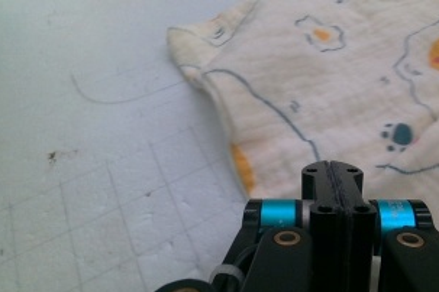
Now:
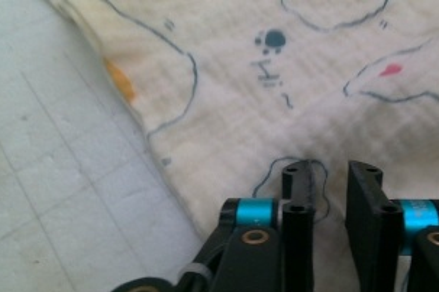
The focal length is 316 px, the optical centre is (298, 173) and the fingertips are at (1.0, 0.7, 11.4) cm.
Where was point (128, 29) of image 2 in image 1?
[259, 112]
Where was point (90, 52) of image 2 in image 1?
[218, 130]
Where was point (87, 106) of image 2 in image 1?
[208, 189]
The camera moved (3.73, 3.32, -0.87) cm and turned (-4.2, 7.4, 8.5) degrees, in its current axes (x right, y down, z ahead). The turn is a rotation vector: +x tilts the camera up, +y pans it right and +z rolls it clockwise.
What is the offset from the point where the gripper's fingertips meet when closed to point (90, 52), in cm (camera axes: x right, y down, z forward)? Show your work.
Same point in image 1: (218, 130)
Lens distortion: small
Corrected for the turn = (218, 130) rotated by (4.2, -7.4, -8.5) degrees = (164, 120)
Parallax in x = 164 - 90 = 74 px
Pixels from centre = 164 - 298 = -134 px
Depth = (focal length · move right - pixels from centre · move ahead) / parallax = (316 · 3.73 - (-134) · (-0.87)) / 74 = (1178.68 - 116.58) / 74 = 1062.1 / 74 = 14.4 cm
Right of the camera ≈ -9.6 cm
Down from the camera ≈ -5.6 cm
Offset = (right, down, depth) - fingertips = (-9.6, -5.6, 14.4) - (1.0, 0.7, 11.4) = (-10.6, -6.3, 3.0) cm
Between the fingers? no
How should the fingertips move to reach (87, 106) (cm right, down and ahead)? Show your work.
Same point in image 1: (208, 189)
Lens distortion: small
Corrected for the turn = (208, 189) rotated by (4.2, -7.4, -8.5) degrees = (164, 183)
Parallax in x = 164 - 87 = 77 px
Pixels from centre = 164 - 298 = -134 px
Depth = (focal length · move right - pixels from centre · move ahead) / parallax = (316 · 3.73 - (-134) · (-0.87)) / 77 = (1178.68 - 116.58) / 77 = 1062.1 / 77 = 13.8 cm
Right of the camera = (x - centre x) · depth / focal length = (87 - 298) · 13.8 / 316 = -9.2 cm
Down from the camera = (y - centre y) · depth / focal length = (106 - 173) · 13.8 / 316 = -2.9 cm
Offset = (right, down, depth) - fingertips = (-9.2, -2.9, 13.8) - (1.0, 0.7, 11.4) = (-10.2, -3.6, 2.4) cm
Between the fingers? no
